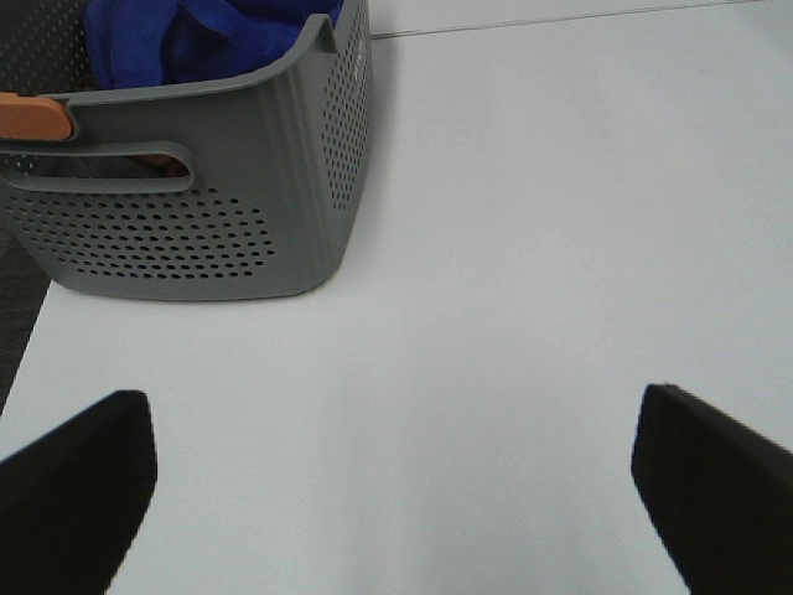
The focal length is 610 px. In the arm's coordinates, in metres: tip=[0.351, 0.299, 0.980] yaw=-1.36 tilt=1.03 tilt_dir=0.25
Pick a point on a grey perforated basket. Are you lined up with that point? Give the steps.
Grey perforated basket: at (236, 187)
Where the gripper would land if lowered straight down: below the picture
Offset right in the picture ≈ -0.102 m
Offset up in the picture ≈ 0.219 m
Picture right, in the arm's axes = (cos(yaw), sin(yaw)) = (cos(-1.36), sin(-1.36)) = (0.209, -0.978)
Picture up, in the arm's axes = (-sin(yaw), cos(yaw)) = (0.978, 0.209)
Move = offset right * picture right + offset up * picture up = -0.102 * (0.209, -0.978) + 0.219 * (0.978, 0.209) = (0.193, 0.146) m
New position = tip + move = (0.351, 0.299) + (0.193, 0.146) = (0.544, 0.445) m
Distance to move = sqrt(0.193^2 + 0.146^2) = 0.242 m
Lined up (within 0.02 m)? 0.242 >= 0.02, so no
